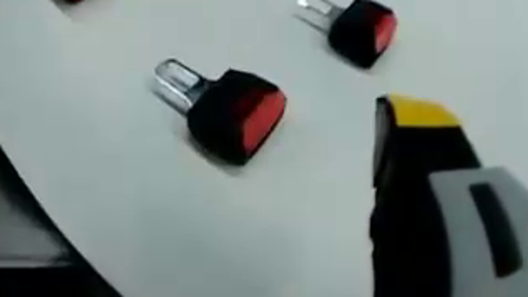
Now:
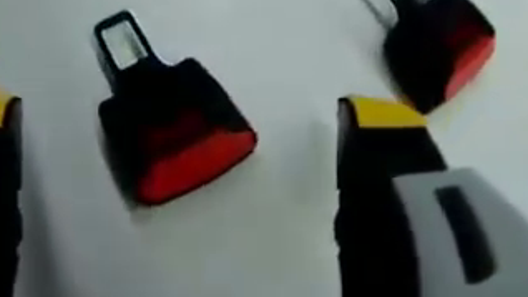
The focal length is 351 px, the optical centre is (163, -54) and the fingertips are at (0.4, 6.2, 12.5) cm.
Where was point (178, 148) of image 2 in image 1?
[252, 109]
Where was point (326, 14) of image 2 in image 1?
[285, 34]
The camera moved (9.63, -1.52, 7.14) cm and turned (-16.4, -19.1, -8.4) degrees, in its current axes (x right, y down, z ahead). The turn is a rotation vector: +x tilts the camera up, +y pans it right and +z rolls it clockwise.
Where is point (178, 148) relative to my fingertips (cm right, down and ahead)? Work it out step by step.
In image 1: (252, 109)
Lens distortion: large, but it has little effect on this depth
Corrected for the turn = (252, 109) rotated by (16.4, 19.1, 8.4) degrees = (357, 32)
Disparity in x = 357 - 178 = 179 px
Pixels from centre = 357 - 163 = 194 px
Depth = (focal length * move right - pixels from centre * move ahead) / disparity = (351 * 9.63 - 194 * 7.14) / 179 = (3380.13 - 1385.16) / 179 = 1994.97 / 179 = 11.1 cm
Right of the camera ~ 0.5 cm
Down from the camera ~ 7.3 cm
Offset = (right, down, depth) - fingertips = (0.5, 7.3, 11.1) - (0.4, 6.2, 12.5) = (0.1, 1.1, -1.4) cm
Would closing now pinch that exact spot? maybe
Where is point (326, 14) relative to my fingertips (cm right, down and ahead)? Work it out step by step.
In image 1: (285, 34)
Lens distortion: large, but it has little effect on this depth
Corrected for the turn = (285, 34) rotated by (16.4, 19.1, 8.4) degrees = (421, -33)
Disparity in x = 421 - 326 = 95 px
Pixels from centre = 421 - 163 = 258 px
Depth = (focal length * move right - pixels from centre * move ahead) / disparity = (351 * 9.63 - 258 * 7.14) / 95 = (3380.13 - 1842.12) / 95 = 1538.01 / 95 = 16.2 cm
Right of the camera ~ 8.2 cm
Down from the camera ~ 3.4 cm
Offset = (right, down, depth) - fingertips = (8.2, 3.4, 16.2) - (0.4, 6.2, 12.5) = (7.8, -2.8, 3.7) cm
Would closing now pinch that exact spot? no
